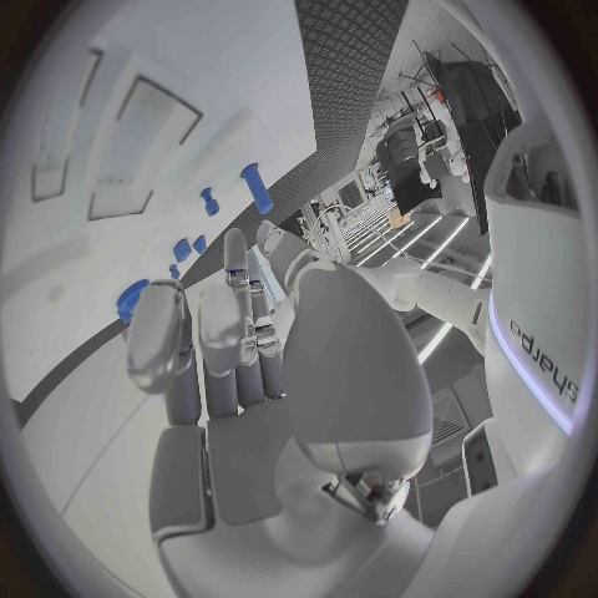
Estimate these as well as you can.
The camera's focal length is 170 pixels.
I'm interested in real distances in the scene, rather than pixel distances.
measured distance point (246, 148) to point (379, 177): 373 centimetres
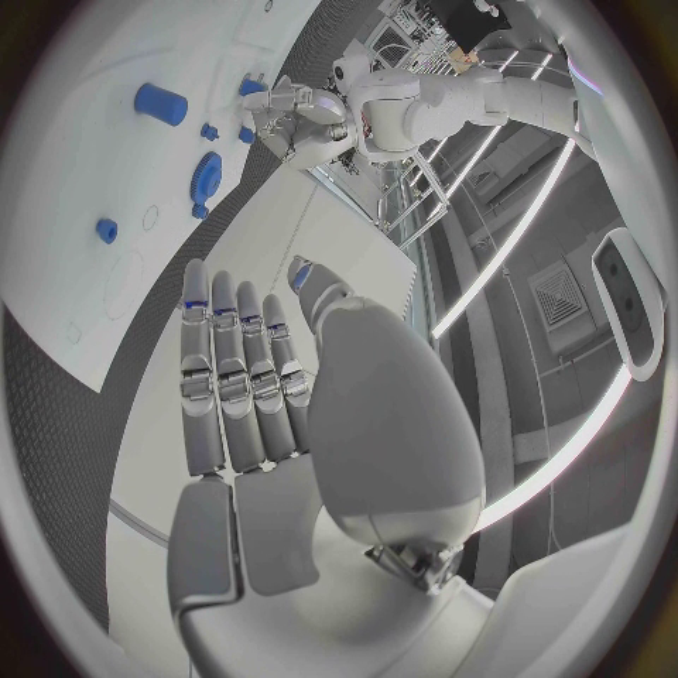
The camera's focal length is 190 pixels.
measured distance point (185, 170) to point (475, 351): 279 centimetres
